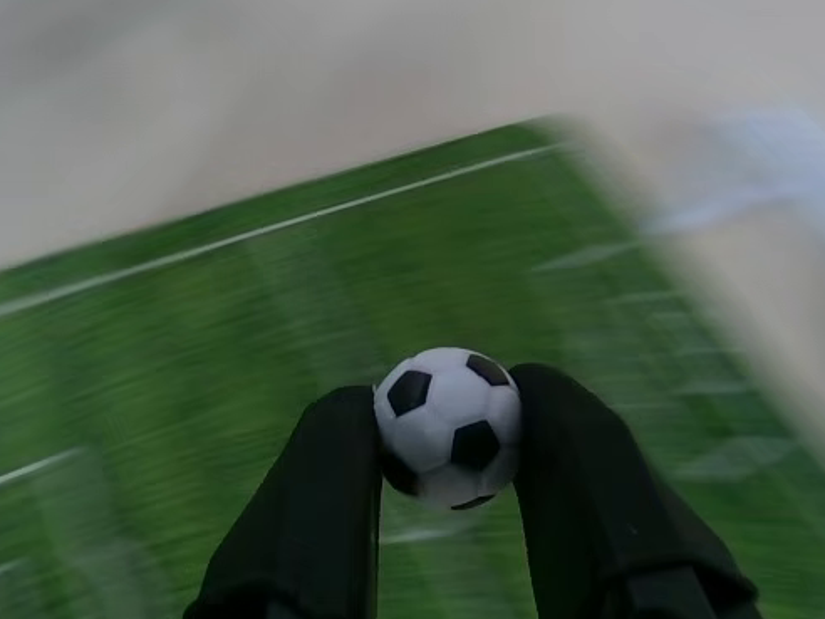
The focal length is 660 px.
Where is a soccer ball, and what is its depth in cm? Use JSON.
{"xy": [448, 426], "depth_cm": 8.6}
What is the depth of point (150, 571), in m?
0.159
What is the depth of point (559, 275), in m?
0.222
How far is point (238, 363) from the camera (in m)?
0.192
